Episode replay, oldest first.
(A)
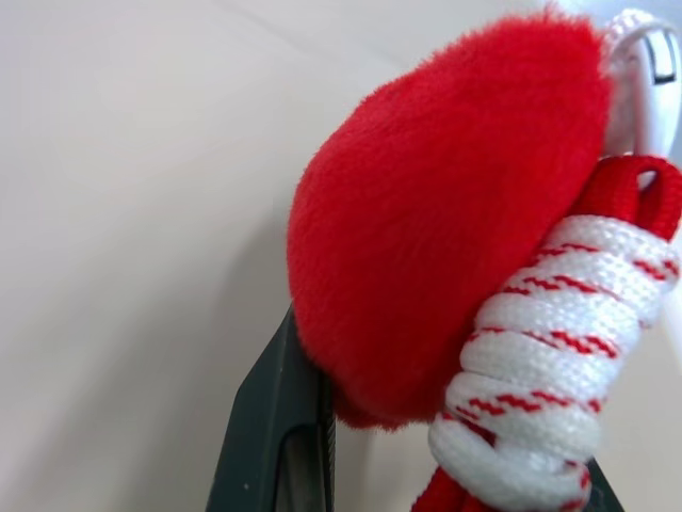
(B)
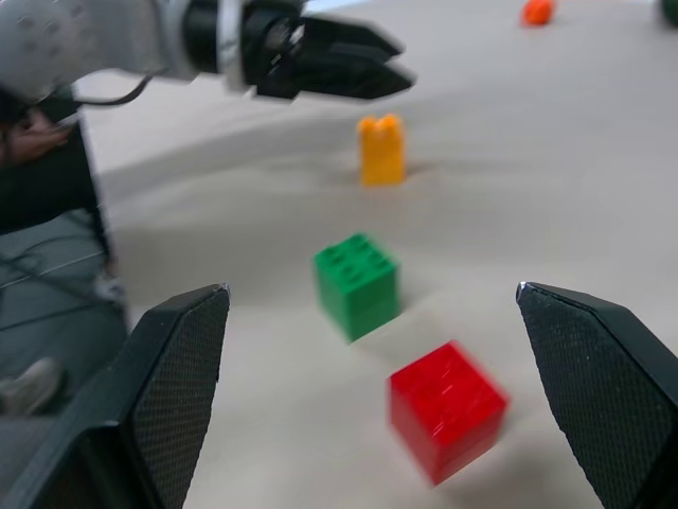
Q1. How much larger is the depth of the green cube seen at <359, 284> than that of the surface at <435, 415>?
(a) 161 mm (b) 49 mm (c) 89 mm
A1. (b) 49 mm

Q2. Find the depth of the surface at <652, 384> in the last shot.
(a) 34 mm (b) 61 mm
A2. (b) 61 mm

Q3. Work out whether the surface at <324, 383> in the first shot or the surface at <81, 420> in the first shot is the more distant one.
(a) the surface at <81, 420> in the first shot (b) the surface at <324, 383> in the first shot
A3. (a) the surface at <81, 420> in the first shot

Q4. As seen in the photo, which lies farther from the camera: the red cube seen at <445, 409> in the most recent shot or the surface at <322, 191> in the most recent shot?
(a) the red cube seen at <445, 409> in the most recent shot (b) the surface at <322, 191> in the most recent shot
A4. (b) the surface at <322, 191> in the most recent shot

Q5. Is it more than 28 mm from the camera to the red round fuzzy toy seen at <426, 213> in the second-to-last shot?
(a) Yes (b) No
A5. (a) Yes

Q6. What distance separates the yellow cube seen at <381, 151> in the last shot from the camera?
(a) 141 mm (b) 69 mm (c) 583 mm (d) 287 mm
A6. (d) 287 mm

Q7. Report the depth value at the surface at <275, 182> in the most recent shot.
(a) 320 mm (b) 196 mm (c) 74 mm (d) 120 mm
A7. (a) 320 mm

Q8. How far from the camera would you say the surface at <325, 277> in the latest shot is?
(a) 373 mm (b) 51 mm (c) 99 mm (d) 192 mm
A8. (d) 192 mm

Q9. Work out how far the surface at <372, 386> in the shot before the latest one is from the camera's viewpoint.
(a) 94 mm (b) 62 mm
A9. (b) 62 mm

